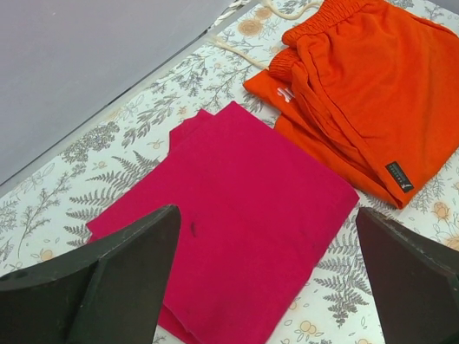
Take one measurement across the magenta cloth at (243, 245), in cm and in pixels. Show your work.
Actual size ~ 21.9 cm
Edge pixels: (145, 177), (302, 287)
Size in the image = sqrt((302 - 145)**2 + (287 - 177)**2) = 192 px
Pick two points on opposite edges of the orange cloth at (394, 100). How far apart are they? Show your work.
Actual size ~ 28.1 cm
Edge pixels: (294, 27), (457, 146)
Size in the image = sqrt((457 - 294)**2 + (146 - 27)**2) = 202 px
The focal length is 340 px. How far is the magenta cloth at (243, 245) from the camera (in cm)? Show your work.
Depth = focal length * actual size / size in the image = 340 * 21.9 / 192 = 38.8 cm
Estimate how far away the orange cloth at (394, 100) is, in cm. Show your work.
Depth = focal length * actual size / size in the image = 340 * 28.1 / 202 = 47.3 cm
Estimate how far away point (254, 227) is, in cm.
37.9
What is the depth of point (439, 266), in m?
0.082
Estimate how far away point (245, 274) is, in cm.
35.4
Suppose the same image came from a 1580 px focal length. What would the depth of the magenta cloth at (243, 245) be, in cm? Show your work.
Depth = focal length * actual size / size in the image = 1580 * 21.9 / 192 = 180.2 cm
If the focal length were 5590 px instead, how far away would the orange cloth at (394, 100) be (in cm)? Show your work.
Depth = focal length * actual size / size in the image = 5590 * 28.1 / 202 = 777.6 cm
